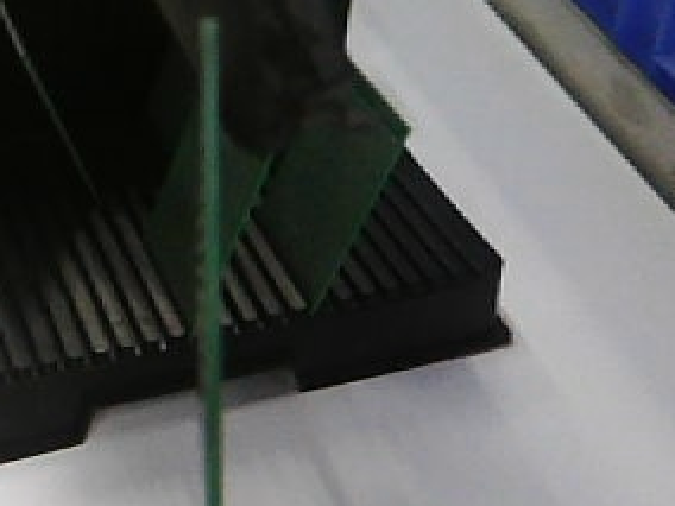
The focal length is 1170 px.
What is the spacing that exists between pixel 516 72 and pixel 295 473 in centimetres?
28.3

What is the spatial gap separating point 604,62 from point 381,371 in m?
0.21

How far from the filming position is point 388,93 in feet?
1.94

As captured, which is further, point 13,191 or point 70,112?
point 70,112

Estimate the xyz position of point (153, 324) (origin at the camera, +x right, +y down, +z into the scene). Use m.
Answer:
(-0.065, 0.025, 0.412)

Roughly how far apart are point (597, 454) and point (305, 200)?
0.14 m

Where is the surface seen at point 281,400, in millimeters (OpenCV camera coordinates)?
(-21, 55, 439)

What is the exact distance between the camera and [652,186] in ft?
1.87

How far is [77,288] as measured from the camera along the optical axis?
42.2 cm

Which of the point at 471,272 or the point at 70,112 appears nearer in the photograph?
the point at 471,272

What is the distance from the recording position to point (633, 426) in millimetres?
458

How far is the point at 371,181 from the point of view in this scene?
0.41 metres

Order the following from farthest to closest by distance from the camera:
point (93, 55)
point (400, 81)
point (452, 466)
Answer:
point (400, 81) → point (93, 55) → point (452, 466)

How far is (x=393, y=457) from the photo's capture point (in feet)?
1.41

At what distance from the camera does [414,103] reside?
0.59m

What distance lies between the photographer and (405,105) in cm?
58.6

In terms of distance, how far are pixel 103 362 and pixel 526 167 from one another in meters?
0.25
